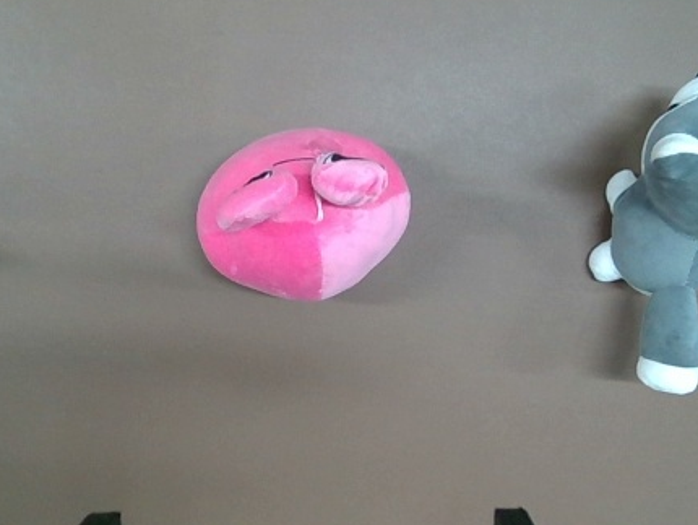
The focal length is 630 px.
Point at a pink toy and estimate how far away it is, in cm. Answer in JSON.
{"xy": [299, 215], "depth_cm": 47.8}
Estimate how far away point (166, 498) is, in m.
0.687
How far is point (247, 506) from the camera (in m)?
0.688
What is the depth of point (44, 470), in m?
0.681
